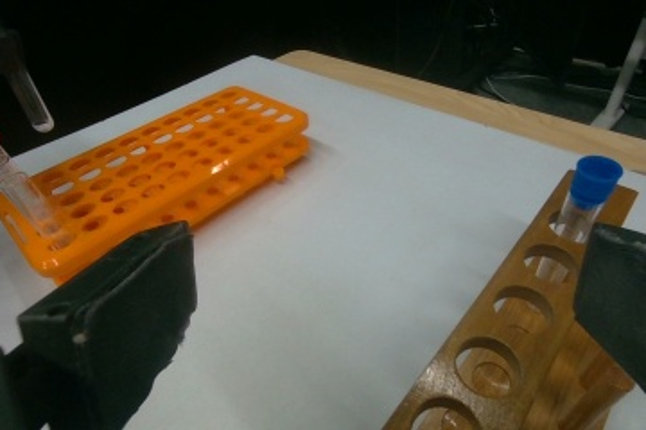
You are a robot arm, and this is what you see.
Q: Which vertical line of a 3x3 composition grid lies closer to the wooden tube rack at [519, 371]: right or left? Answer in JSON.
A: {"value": "right"}
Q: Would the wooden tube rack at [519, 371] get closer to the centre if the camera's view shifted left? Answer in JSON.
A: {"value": "no"}
